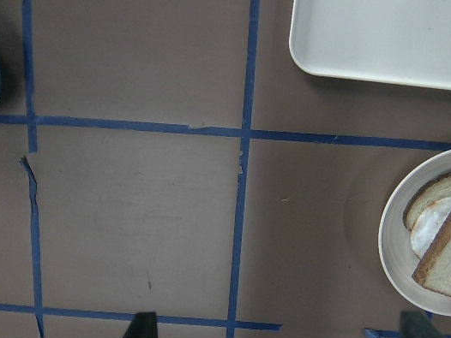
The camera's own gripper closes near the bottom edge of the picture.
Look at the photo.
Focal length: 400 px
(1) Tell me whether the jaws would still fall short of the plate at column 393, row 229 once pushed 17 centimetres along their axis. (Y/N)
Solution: Y
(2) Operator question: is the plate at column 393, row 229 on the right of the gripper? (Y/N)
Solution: Y
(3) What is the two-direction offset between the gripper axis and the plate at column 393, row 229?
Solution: 15.6 centimetres to the right, 3.3 centimetres down
